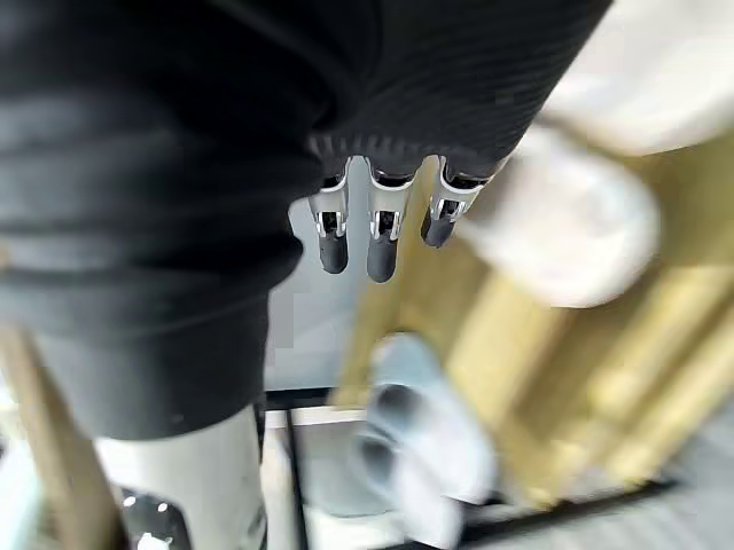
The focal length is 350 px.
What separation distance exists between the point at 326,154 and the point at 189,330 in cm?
4.7

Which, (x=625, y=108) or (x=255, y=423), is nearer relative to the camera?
(x=255, y=423)

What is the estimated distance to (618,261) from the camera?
0.196m

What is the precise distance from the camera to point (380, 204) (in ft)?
0.500

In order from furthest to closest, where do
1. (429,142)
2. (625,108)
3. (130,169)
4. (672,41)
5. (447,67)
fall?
(625,108) > (672,41) > (429,142) > (447,67) > (130,169)

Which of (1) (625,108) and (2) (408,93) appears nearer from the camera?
(2) (408,93)

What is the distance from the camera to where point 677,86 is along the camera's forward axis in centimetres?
16.5

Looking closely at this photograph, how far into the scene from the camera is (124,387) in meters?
0.049

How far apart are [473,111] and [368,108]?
0.94 inches

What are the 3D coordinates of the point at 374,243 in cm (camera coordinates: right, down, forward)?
(1.0, -2.3, 17.8)

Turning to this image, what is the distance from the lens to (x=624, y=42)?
190 millimetres

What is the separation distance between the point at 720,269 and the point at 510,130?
35.0 centimetres

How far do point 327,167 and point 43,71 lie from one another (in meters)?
0.055

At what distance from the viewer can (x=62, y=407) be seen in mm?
210

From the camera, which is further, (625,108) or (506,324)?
(506,324)

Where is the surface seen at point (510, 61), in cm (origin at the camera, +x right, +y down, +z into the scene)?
(2.8, -4.1, 6.2)

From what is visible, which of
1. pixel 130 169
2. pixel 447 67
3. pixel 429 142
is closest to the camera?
pixel 130 169

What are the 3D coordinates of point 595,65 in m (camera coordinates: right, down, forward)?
(0.146, -0.135, 0.208)

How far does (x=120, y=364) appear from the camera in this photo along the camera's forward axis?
4.7cm

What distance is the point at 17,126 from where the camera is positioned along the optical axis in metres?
0.035

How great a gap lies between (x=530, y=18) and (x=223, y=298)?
6.5 cm

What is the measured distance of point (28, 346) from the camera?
0.597ft

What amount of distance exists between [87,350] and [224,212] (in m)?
0.025
